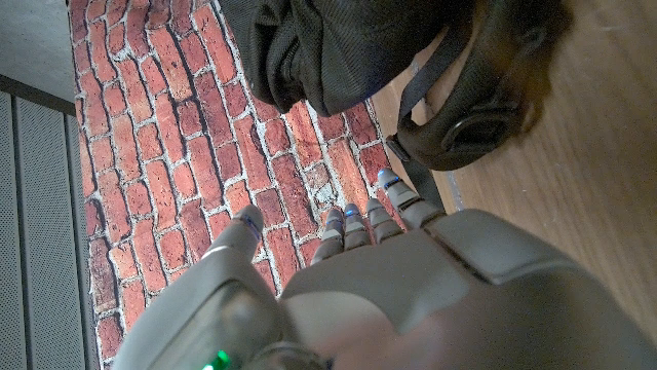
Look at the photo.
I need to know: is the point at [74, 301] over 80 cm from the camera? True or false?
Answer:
true
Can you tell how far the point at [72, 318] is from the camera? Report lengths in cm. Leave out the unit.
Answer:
111.0
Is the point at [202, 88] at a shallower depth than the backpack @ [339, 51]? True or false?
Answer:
false
